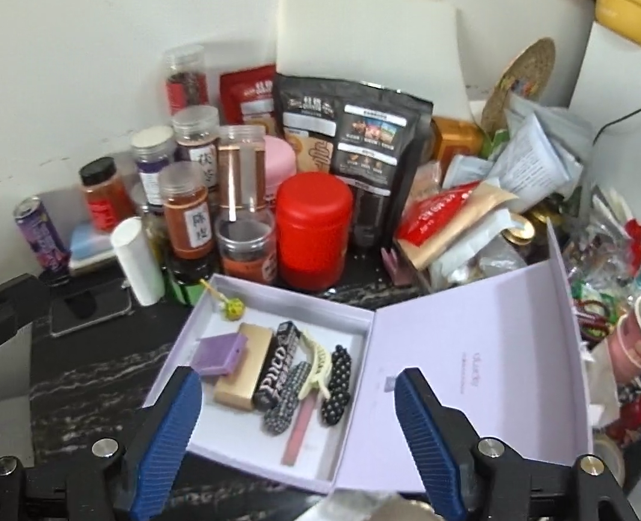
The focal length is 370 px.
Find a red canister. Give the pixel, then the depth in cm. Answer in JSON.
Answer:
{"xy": [314, 237], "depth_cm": 46.9}

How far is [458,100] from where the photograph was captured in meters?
0.59

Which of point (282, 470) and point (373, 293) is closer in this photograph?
point (282, 470)

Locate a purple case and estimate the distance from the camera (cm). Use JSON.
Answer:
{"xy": [219, 352], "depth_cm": 40.5}

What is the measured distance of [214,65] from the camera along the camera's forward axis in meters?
0.48

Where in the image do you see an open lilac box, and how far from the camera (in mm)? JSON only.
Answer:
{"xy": [240, 450], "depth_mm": 378}

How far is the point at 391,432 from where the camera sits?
0.32 meters

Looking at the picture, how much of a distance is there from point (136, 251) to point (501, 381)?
443 millimetres

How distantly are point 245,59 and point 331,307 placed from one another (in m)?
0.39

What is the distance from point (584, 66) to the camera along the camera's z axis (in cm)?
68.2

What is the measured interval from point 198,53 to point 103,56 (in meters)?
0.14

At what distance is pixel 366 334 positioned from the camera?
49.2 cm

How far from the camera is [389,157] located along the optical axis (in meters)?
0.48

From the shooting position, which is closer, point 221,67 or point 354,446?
point 354,446

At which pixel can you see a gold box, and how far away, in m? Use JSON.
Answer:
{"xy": [243, 372], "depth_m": 0.408}

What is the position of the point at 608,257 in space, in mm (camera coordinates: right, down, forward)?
(522, -10, 520)

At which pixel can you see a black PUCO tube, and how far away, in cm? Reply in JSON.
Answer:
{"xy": [276, 363], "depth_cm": 41.7}

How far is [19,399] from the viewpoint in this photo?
24.39 inches

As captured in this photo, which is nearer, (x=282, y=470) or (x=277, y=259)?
(x=282, y=470)

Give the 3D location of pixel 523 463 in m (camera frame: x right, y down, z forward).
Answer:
(0.047, 0.046, 0.066)

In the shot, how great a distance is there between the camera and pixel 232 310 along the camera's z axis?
48.8cm

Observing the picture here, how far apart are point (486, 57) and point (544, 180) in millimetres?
375

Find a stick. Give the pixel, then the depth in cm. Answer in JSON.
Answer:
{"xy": [233, 309], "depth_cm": 48.7}
